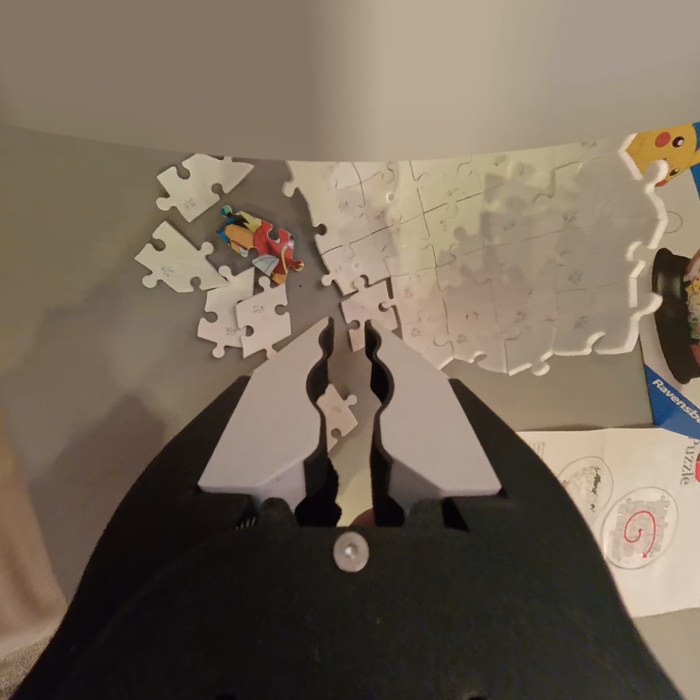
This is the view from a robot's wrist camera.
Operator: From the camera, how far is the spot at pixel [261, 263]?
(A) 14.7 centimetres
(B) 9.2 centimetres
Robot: (A)
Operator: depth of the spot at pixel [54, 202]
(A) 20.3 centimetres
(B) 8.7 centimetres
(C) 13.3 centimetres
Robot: (C)
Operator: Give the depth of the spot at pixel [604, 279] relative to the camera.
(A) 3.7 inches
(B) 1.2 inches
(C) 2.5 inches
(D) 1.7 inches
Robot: (A)
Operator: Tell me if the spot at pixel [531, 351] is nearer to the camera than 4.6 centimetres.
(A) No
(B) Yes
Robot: (A)
